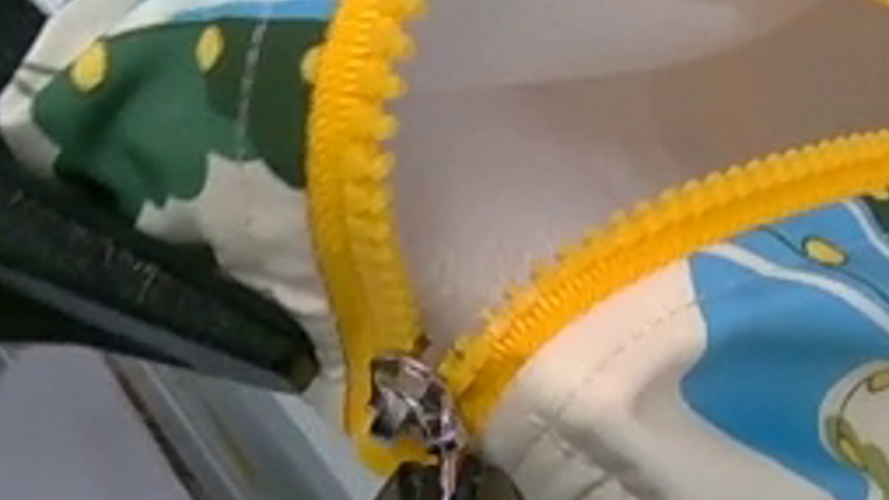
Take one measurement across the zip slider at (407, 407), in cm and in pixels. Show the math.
Physical size ≈ 1.2 cm
Endpoints: (371, 372), (459, 456)
Size in the image = √((459 - 371)² + (456 - 372)²) = 122 px
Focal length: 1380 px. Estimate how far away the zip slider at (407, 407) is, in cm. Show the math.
Depth = focal length · physical size / size in the image = 1380 · 1.2 / 122 = 13.6 cm
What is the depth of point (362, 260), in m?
0.128
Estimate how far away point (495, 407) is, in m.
0.139
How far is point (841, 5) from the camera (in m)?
0.223
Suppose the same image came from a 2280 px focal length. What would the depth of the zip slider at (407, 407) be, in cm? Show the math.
Depth = focal length · physical size / size in the image = 2280 · 1.2 / 122 = 22.4 cm
